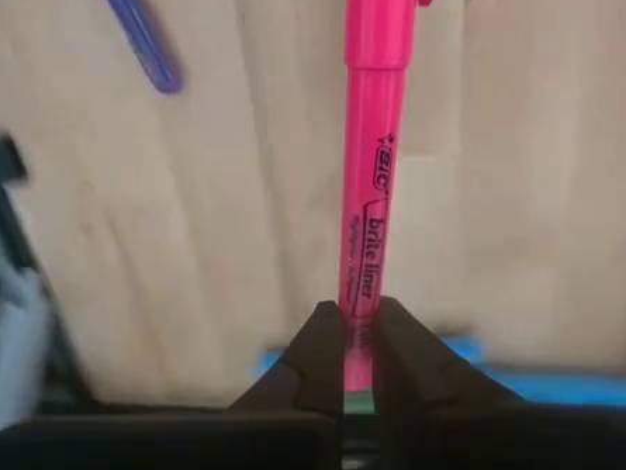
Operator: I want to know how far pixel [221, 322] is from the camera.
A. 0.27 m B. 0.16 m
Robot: A. 0.27 m
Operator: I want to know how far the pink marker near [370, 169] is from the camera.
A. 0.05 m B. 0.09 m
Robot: B. 0.09 m
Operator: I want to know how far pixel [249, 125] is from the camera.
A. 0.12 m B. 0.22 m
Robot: B. 0.22 m
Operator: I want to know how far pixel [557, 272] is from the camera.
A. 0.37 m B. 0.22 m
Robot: B. 0.22 m
